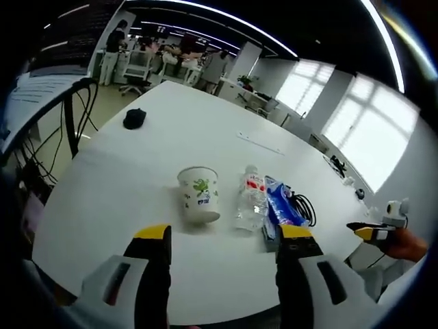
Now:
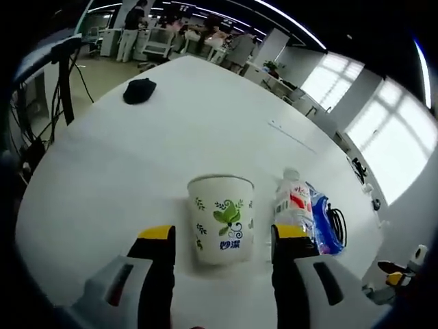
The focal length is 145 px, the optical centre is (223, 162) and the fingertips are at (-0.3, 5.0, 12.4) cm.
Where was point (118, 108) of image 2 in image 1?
[120, 133]
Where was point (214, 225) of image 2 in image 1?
[194, 192]
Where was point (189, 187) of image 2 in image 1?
[179, 177]
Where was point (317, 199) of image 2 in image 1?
[276, 186]
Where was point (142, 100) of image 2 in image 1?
[137, 125]
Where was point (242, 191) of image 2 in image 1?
[209, 175]
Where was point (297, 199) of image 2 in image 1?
[252, 184]
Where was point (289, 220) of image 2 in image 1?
[247, 199]
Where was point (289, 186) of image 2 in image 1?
[247, 176]
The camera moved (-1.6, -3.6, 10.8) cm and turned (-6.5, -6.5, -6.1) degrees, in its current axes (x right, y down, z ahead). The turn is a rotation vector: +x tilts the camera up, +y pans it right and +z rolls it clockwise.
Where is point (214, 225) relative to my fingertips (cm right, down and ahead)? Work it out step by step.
Same point in image 1: (194, 192)
Lens distortion: too large to triangulate
Depth by eye ≈ 11.3 cm
Right of the camera ≈ -0.7 cm
Down from the camera ≈ 5.3 cm
From the fingertips = (right, down, depth) - fingertips = (-0.7, 5.3, 11.3) - (-0.3, 5.0, 12.4) = (-0.4, 0.3, -1.1) cm
Between the fingers? yes
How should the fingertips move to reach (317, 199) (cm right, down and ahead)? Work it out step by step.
Same point in image 1: (276, 186)
Lens distortion: too large to triangulate
Depth by eye ≈ 24.1 cm
Right of the camera ≈ 19.3 cm
Down from the camera ≈ 7.5 cm
From the fingertips = (right, down, depth) - fingertips = (19.3, 7.5, 24.1) - (-0.3, 5.0, 12.4) = (19.6, 2.5, 11.7) cm
Between the fingers? no
